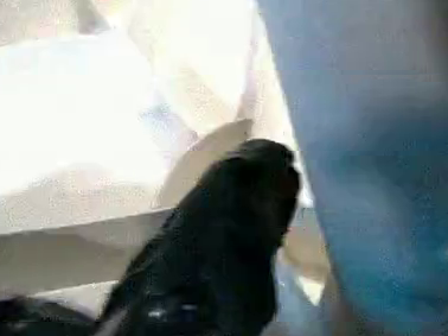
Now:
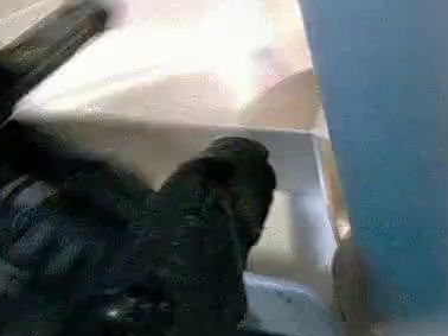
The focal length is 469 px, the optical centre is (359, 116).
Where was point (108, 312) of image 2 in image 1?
on the gripper
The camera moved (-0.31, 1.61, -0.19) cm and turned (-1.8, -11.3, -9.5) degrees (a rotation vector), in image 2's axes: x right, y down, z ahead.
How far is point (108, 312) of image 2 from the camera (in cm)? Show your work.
Match in image 1: it moves with the camera, so can't triangulate
Depth by eye: about 5.4 cm
